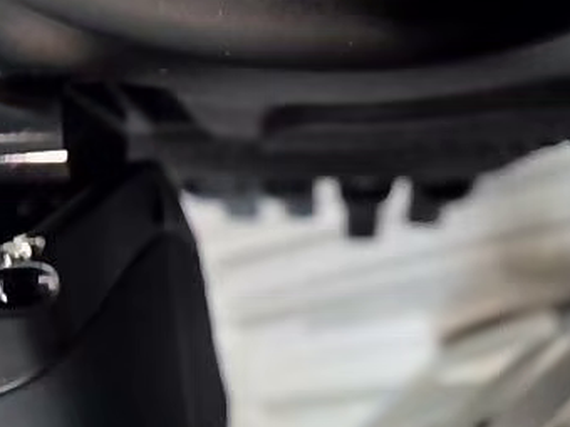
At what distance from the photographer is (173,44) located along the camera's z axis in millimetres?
54

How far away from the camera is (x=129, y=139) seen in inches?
2.58

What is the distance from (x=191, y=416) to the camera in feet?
0.215

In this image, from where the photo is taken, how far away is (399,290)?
0.641 m

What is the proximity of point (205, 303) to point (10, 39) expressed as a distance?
39mm

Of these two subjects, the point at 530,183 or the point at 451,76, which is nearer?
the point at 451,76

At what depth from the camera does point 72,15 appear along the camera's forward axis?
2.00 inches

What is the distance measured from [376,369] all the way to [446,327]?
4.47 inches

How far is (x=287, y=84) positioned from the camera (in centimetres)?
5.8

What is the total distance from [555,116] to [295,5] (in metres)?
0.039

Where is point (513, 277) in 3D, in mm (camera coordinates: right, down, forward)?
(270, 75, 587)

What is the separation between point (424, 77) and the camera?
0.185 feet

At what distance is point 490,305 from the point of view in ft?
1.970

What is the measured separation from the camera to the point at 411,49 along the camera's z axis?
0.054 m

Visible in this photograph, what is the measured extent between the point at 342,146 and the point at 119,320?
1.43 inches

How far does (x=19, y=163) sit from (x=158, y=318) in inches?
0.92

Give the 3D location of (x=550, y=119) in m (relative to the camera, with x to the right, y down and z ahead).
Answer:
(0.035, -0.012, 0.068)

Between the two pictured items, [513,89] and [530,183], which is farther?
[530,183]

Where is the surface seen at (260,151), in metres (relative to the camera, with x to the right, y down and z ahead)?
(-0.003, -0.008, 0.071)
